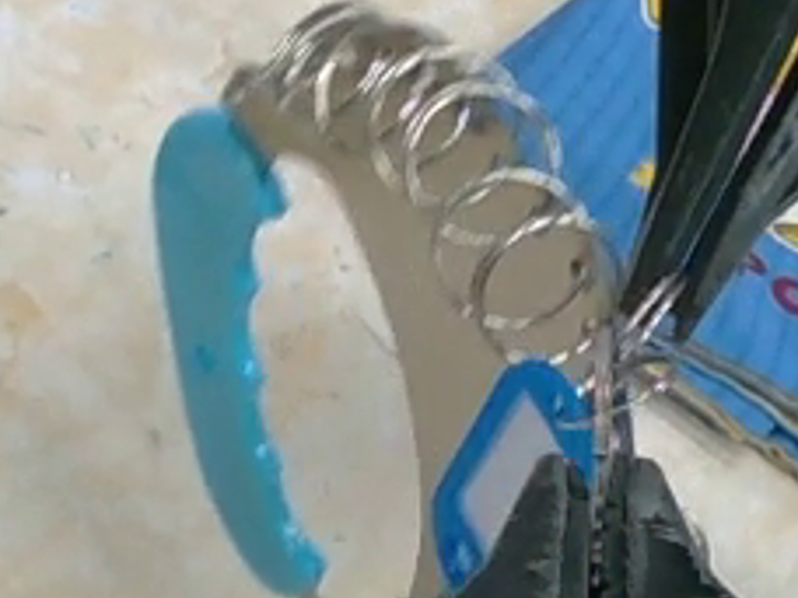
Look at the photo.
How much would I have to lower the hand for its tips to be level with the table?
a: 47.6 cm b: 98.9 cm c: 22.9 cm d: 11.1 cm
c

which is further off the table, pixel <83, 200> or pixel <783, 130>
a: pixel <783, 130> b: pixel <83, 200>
a

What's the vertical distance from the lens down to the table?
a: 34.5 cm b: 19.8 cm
a

